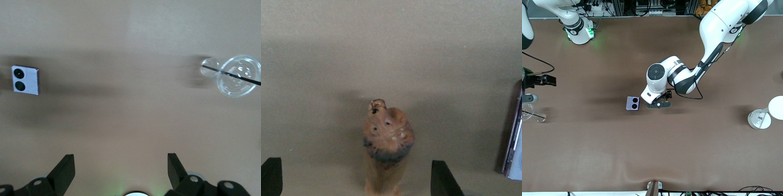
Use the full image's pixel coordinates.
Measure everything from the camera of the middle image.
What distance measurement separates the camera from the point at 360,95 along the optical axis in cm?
20.9

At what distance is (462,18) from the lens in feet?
0.635

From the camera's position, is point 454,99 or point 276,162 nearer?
point 276,162

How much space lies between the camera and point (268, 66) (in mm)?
202

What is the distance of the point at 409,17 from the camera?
0.193m

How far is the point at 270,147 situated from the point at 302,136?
0.103 ft

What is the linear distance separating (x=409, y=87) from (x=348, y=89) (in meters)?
0.049

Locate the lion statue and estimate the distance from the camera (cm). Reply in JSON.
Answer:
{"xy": [385, 172], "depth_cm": 17.5}

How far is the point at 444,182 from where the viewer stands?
13.0 cm

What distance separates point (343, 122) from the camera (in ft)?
0.705

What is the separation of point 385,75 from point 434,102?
0.046 meters

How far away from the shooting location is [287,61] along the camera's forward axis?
0.201 meters

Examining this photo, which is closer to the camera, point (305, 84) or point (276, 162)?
point (276, 162)

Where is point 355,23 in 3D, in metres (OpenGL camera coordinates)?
(-0.028, 0.058, -0.194)

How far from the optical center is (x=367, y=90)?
20.8cm

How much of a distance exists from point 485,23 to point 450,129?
0.088 metres

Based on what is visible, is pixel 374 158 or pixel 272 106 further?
pixel 272 106

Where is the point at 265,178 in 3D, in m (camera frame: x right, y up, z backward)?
(-0.065, -0.041, -0.129)
